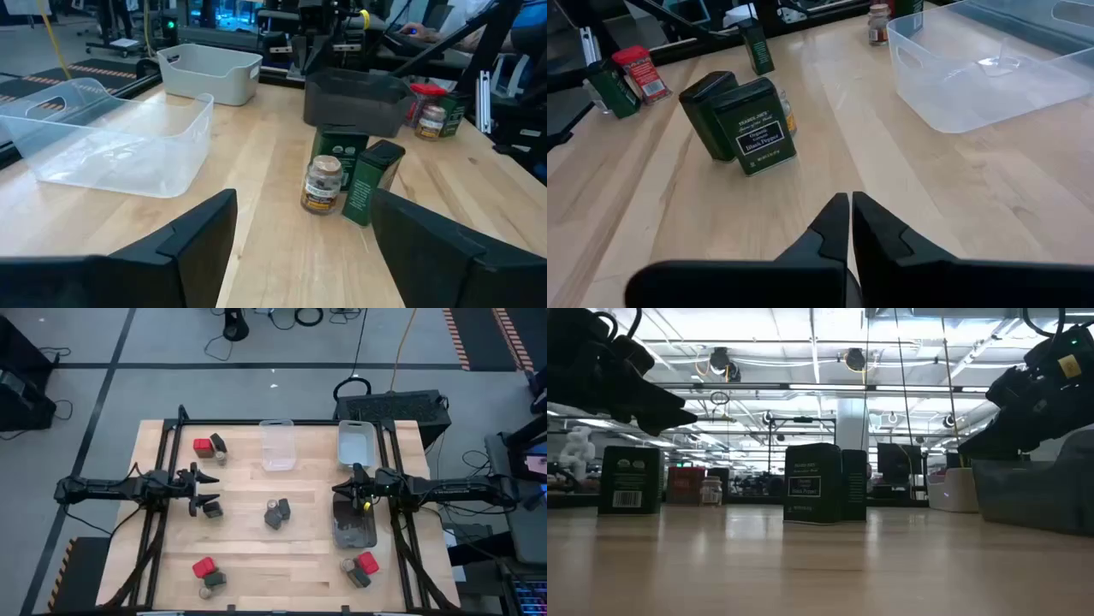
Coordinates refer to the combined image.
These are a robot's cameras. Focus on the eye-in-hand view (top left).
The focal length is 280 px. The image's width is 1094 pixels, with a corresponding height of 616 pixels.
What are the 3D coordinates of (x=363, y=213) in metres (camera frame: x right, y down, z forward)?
(0.094, 0.060, 0.294)

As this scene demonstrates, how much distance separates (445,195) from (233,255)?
0.294 metres

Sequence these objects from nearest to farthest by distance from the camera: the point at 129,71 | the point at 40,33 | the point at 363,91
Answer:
1. the point at 363,91
2. the point at 129,71
3. the point at 40,33

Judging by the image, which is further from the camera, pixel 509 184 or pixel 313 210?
pixel 509 184

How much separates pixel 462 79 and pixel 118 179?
75.4cm

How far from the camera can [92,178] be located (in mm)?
297

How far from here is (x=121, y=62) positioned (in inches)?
136.38

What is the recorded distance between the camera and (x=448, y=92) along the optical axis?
0.518m

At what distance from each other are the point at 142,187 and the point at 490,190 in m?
0.465

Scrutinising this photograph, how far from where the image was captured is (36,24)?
4297mm

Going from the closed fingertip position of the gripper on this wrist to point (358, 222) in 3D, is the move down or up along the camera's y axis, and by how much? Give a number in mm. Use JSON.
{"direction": "down", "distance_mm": 53}

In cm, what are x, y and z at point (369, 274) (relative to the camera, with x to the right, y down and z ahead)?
(8.6, 10.8, 25.1)

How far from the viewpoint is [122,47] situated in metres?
3.638

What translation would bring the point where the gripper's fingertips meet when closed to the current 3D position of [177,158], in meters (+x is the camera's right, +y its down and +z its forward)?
(-0.110, -0.018, 0.170)

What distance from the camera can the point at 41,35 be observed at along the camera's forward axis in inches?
160.63

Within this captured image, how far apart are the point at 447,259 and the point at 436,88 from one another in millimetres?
557

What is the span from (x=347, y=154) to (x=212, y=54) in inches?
17.99

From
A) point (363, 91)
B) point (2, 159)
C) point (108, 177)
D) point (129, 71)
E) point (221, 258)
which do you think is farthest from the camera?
point (129, 71)

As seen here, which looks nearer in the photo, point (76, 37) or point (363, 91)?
point (363, 91)

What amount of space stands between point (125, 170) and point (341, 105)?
0.355m

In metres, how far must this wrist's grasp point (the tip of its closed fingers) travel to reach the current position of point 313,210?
0.209

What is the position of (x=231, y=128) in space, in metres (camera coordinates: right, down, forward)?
(-0.076, -0.048, 0.477)

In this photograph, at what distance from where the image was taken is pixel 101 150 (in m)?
0.272

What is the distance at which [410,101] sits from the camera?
1.553 feet

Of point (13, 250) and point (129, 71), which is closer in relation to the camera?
point (13, 250)

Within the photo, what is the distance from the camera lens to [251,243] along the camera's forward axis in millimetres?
268

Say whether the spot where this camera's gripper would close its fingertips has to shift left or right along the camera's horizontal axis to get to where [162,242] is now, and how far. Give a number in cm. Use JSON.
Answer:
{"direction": "left", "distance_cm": 3.7}
